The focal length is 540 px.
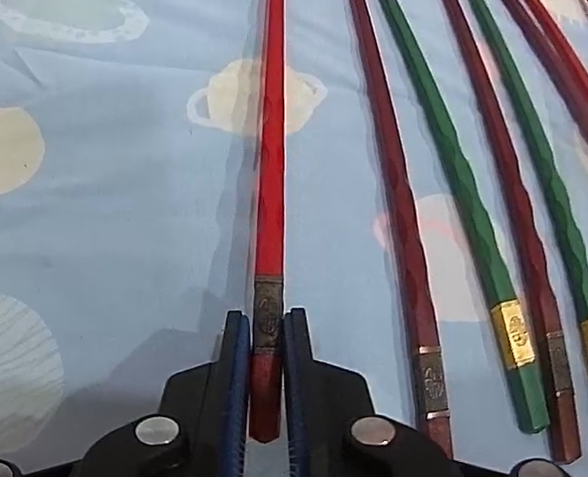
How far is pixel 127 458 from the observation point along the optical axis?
69 mm

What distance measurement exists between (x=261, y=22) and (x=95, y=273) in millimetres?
109

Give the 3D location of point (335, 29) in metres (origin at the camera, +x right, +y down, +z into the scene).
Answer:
(0.016, -0.077, 0.191)

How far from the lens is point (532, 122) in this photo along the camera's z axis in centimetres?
18.2

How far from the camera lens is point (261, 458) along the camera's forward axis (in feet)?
0.424

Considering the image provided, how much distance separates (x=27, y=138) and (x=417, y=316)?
0.426ft

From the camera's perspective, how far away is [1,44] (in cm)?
16.8

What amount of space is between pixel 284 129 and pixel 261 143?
1.2 centimetres

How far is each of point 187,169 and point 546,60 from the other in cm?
15.3

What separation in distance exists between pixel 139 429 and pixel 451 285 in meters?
0.106

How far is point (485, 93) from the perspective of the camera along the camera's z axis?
0.184 m

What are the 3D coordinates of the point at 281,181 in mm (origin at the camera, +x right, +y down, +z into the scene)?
(-4, -16, 155)

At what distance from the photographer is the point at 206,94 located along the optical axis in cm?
17.1

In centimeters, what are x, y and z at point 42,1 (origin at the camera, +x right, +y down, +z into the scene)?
(-9.7, -9.0, 17.9)

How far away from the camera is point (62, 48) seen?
0.559 ft

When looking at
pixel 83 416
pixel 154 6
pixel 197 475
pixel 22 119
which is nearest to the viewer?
pixel 197 475

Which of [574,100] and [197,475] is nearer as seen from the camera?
[197,475]

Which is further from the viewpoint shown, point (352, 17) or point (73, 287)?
point (352, 17)

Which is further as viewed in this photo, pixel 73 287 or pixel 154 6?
pixel 154 6

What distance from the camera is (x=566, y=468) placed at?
136mm

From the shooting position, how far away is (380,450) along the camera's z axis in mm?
74

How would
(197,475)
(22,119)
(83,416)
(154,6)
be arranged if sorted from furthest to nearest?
(154,6) → (22,119) → (83,416) → (197,475)

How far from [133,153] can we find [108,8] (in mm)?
67
